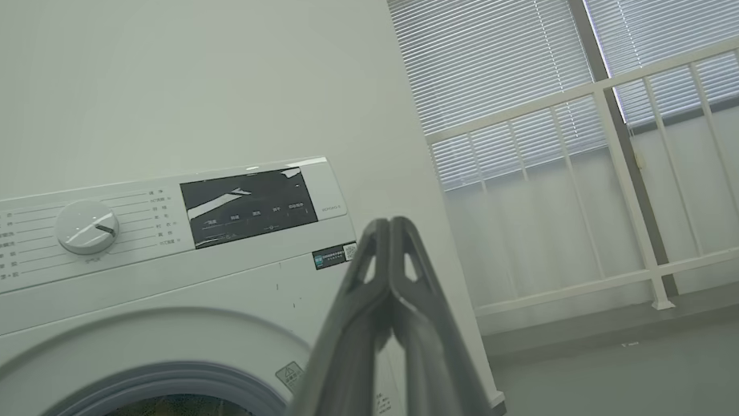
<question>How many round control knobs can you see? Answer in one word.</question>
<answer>One</answer>
<question>What depth would a depth sensor at the camera report for the railing at <659, 165>?</question>
<answer>63.6 inches</answer>
<question>Which of the two, the spot at <268, 264> or the spot at <495, 83>, is further from the camera?</question>
<answer>the spot at <495, 83></answer>
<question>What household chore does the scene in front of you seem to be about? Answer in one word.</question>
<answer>Laundry</answer>
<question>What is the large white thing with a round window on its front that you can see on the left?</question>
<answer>It is a front-loading washing machine.</answer>
